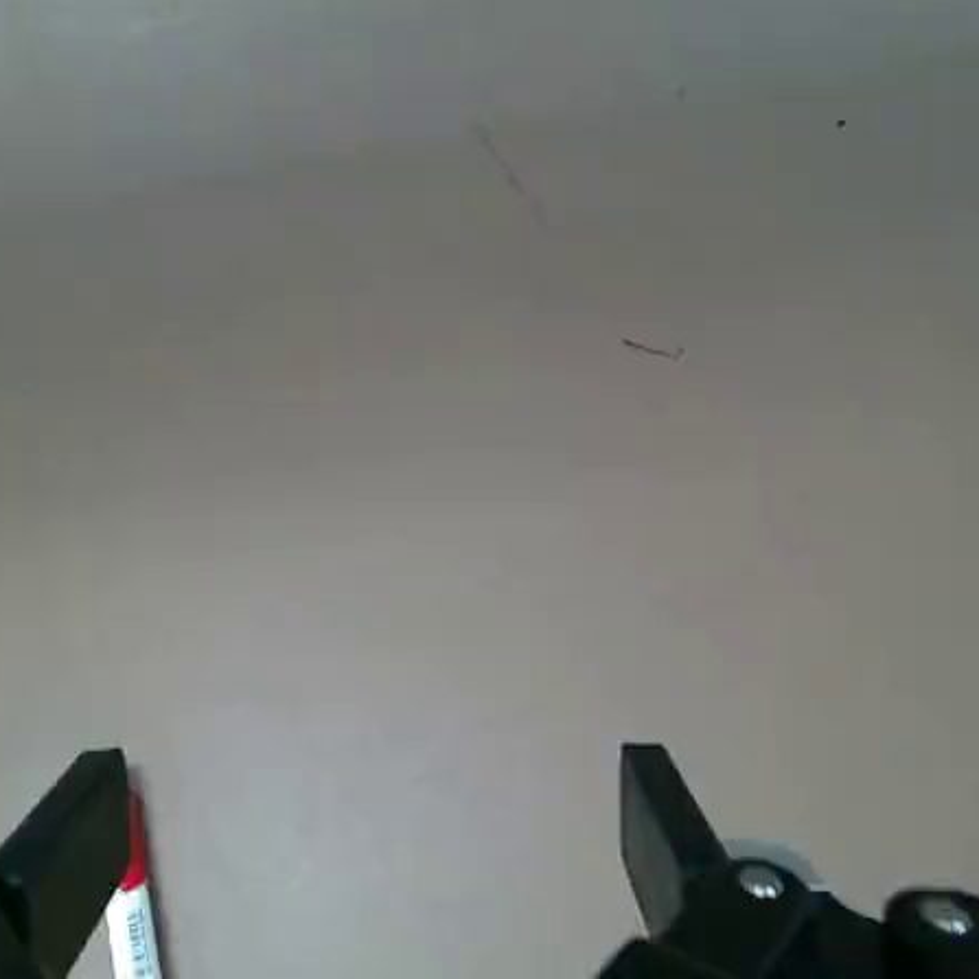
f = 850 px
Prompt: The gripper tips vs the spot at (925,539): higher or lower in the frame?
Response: Lower.

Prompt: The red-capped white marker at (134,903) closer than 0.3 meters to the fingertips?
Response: Yep.

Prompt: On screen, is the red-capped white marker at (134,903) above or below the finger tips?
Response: Below.

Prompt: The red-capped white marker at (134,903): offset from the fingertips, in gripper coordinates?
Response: 0.093 meters to the left, 0.114 meters down, 0.122 meters forward.

